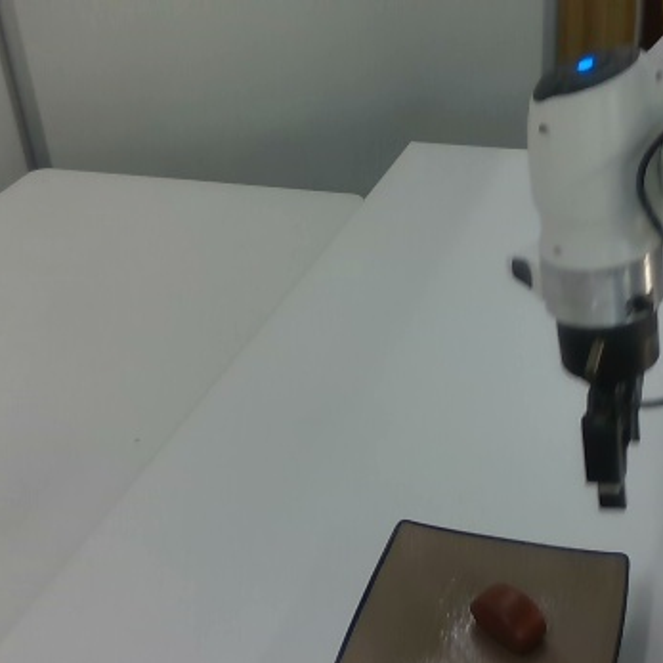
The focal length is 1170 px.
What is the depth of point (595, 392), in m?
0.882
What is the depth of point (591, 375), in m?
0.875
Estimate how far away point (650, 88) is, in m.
0.759
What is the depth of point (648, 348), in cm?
86.5
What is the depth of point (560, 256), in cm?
81.9
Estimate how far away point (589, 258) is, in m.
0.807
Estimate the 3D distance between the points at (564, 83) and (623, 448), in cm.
28.4
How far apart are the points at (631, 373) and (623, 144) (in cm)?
18.2
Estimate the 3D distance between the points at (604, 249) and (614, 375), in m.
0.108
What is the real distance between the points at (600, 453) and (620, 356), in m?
0.074
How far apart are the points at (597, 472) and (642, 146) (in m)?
0.249
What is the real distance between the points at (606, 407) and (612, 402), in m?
0.006
